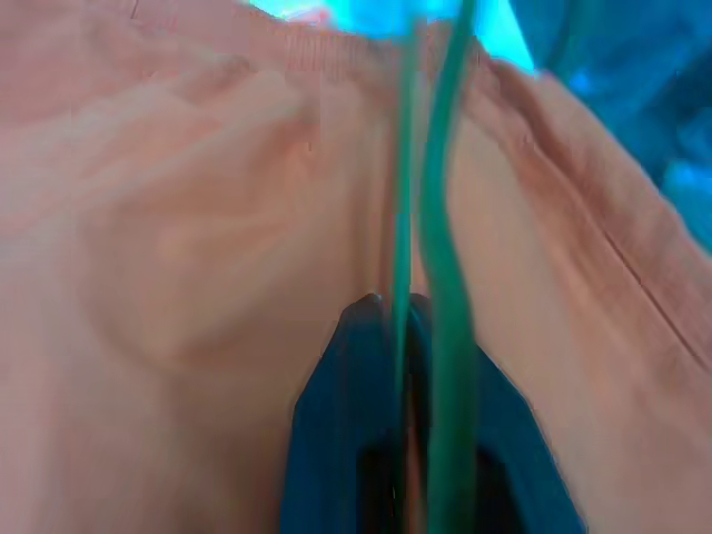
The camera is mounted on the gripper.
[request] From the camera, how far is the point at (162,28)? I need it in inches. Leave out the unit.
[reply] 6.3
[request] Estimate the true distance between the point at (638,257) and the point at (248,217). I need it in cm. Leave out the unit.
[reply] 10.8
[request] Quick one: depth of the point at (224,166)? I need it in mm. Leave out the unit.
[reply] 122
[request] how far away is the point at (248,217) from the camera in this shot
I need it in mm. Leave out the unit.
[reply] 117
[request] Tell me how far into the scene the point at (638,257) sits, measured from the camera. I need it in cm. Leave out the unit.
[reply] 12.2
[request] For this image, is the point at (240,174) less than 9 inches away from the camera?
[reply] yes
